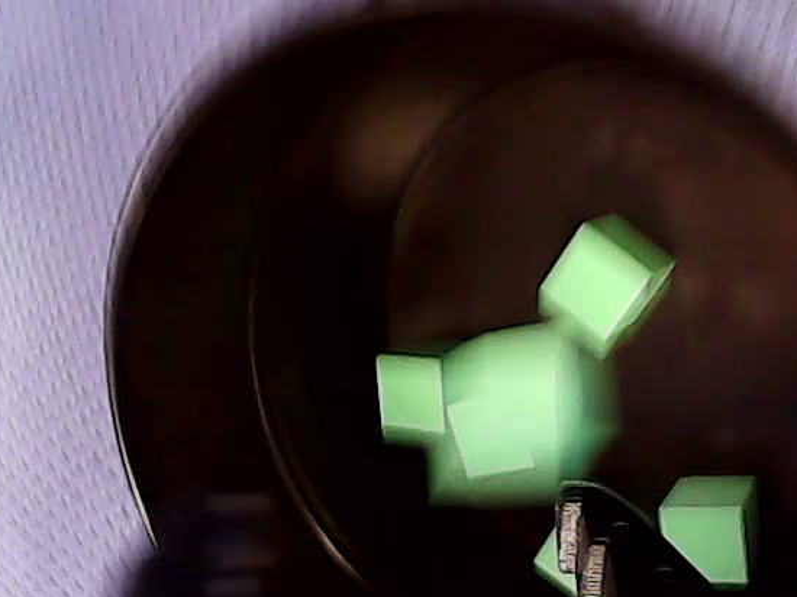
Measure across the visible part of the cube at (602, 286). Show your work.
True size ≈ 3.0 cm
Opposite edges: (572, 330), (640, 234)
Apparent size = √((640 - 572)² + (330 - 234)²) = 118 px
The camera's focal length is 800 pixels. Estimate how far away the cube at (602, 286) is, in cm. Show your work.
Depth = focal length · true size / apparent size = 800 · 3.0 / 118 = 20.3 cm
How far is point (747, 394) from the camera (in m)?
0.191
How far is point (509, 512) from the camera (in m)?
0.221
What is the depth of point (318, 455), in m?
0.223
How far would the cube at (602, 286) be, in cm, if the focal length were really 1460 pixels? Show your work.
Depth = focal length · true size / apparent size = 1460 · 3.0 / 118 = 37.1 cm
